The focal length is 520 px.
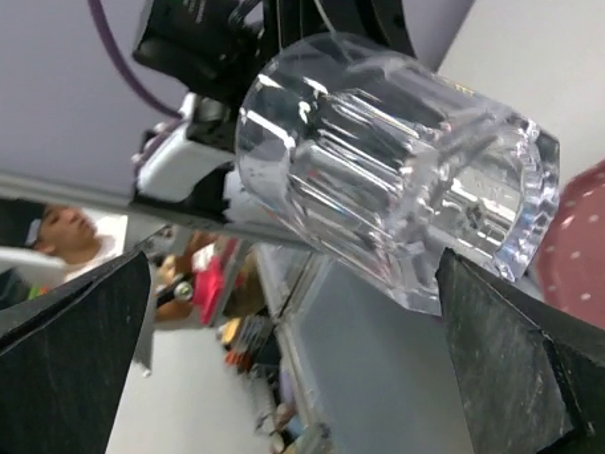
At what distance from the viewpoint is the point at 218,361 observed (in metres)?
2.986

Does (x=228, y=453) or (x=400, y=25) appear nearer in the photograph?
(x=400, y=25)

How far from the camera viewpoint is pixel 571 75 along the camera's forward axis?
1.907 feet

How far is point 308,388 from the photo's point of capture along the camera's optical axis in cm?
100.8

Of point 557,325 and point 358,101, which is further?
point 358,101

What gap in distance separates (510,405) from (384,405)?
2.408 feet

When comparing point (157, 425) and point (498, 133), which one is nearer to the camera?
point (498, 133)

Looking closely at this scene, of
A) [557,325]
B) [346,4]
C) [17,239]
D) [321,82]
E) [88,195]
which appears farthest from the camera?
[17,239]

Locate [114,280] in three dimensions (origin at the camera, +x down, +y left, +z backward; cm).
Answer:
(1.3, 4.4, -12.5)

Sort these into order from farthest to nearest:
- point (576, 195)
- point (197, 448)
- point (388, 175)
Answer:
1. point (197, 448)
2. point (576, 195)
3. point (388, 175)

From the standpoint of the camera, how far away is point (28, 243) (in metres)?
0.860

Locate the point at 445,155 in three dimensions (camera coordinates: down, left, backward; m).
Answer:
(-0.019, -0.038, -0.138)

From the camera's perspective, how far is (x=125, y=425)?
8.322ft

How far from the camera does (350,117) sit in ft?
0.504

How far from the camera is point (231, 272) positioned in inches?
58.85

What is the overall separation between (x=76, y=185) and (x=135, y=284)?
0.728 metres

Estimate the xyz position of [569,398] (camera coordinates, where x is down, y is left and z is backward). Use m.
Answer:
(0.024, -0.037, -0.073)

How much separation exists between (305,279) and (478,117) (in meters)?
0.981

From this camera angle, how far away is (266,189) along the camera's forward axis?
7.08 inches

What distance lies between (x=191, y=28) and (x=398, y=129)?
201mm

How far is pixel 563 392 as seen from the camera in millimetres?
75

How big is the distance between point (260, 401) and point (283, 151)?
290.9 centimetres

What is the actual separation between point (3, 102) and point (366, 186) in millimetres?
721
